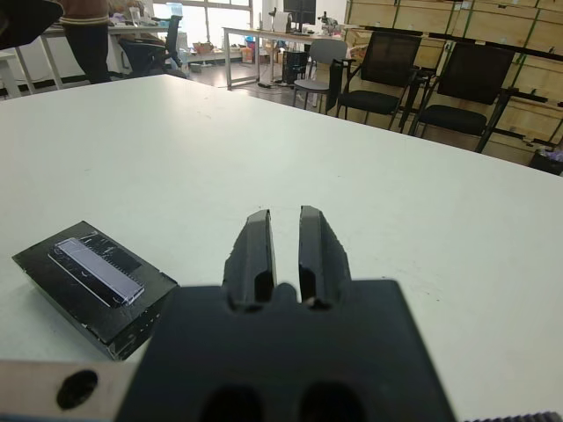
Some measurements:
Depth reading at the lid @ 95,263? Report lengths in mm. 193 millimetres
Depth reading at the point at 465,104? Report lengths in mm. 2051 millimetres
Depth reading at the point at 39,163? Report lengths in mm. 350 millimetres
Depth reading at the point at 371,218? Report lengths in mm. 304 millimetres
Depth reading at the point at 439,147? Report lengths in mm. 504 millimetres
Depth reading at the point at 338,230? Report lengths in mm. 282 millimetres
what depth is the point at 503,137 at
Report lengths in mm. 2092 millimetres
